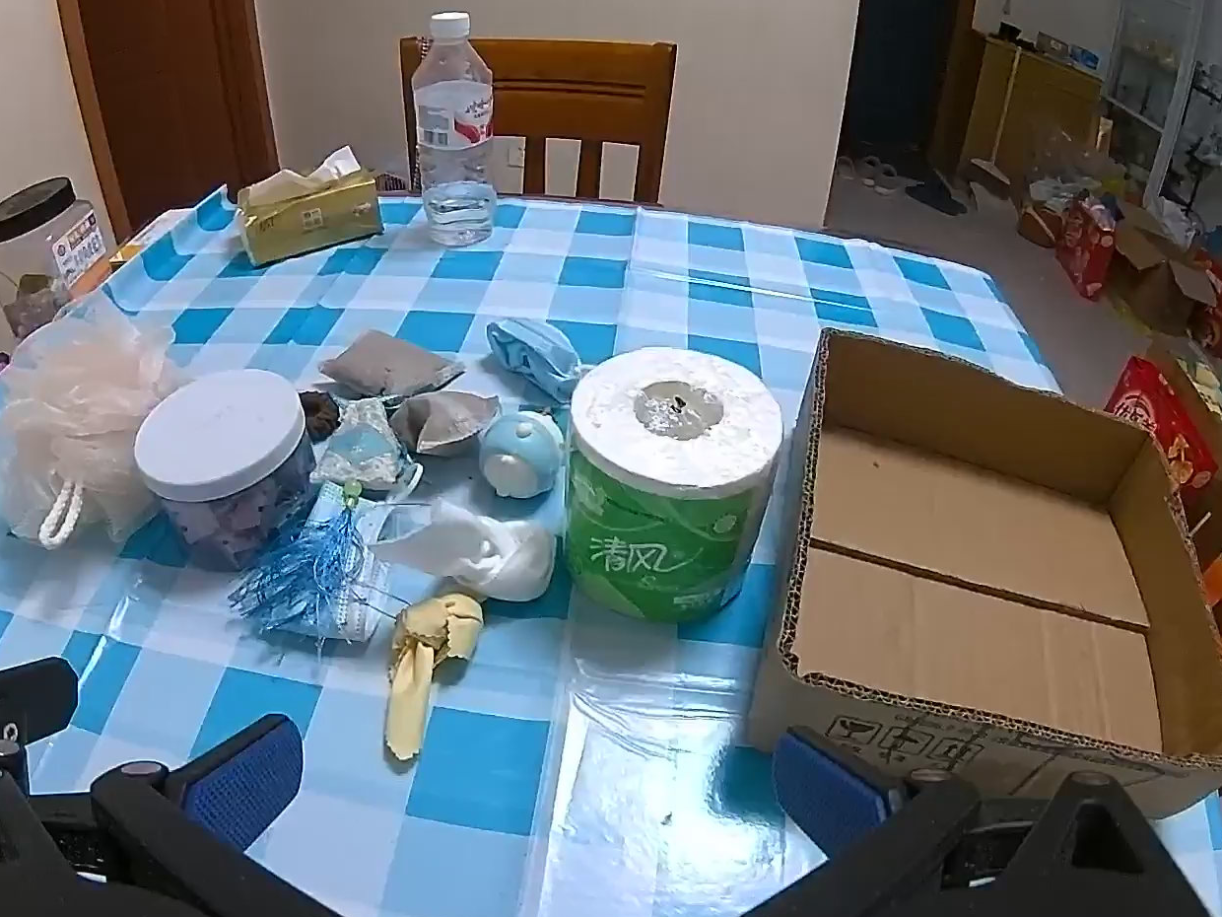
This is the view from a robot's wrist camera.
### Estimate how far the white-lidded jar at x=221, y=466 lies from the peach bath pouf at x=72, y=429 in the physical scene. A rough figure will do. Spell it out.
Ten centimetres.

### Pick the farther one: the blue face mask or the peach bath pouf.
The blue face mask.

### Quick question, how long is the green-wrapped toilet roll? A rough figure will do. Spell it out.
Thirteen centimetres.

### Measured side to side, is the green-wrapped toilet roll larger than 11 centimetres? True or false?
False.

### Say which is nearer to the lens: the yellow cloth or the small blue toy.
The yellow cloth.

